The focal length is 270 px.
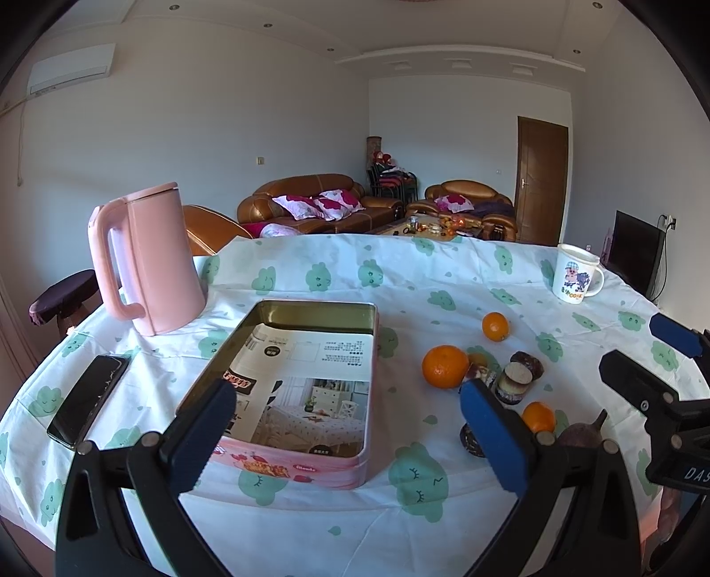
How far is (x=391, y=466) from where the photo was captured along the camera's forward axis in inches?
7.13

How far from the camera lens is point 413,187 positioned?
4078 millimetres

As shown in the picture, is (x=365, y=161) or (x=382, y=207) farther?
(x=365, y=161)

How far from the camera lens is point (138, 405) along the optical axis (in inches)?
8.41

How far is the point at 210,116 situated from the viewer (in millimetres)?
1916

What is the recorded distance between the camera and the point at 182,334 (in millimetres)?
334

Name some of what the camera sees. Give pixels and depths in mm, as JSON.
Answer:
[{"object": "pink tin", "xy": [283, 462], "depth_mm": 154}]

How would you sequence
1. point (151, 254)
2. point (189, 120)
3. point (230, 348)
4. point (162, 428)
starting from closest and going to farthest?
point (162, 428), point (230, 348), point (151, 254), point (189, 120)

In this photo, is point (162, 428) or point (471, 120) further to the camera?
point (471, 120)

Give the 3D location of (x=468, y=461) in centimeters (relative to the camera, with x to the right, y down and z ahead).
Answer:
(9.7, 12.7, 17.6)

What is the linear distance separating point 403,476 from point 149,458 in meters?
0.178

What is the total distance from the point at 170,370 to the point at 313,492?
0.222 m

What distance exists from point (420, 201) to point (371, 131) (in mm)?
1871

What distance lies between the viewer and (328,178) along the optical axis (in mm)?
3283

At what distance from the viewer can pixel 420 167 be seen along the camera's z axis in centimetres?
403.0

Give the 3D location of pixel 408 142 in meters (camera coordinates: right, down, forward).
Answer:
(1.034, -2.734, 3.943)

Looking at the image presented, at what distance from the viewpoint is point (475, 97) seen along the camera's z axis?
3.049 meters

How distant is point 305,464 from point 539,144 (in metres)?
4.855
